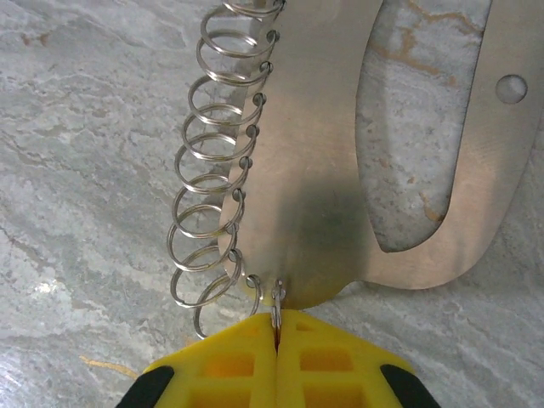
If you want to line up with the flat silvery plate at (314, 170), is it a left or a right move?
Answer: right
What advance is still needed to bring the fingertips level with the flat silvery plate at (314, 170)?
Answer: around 27 mm
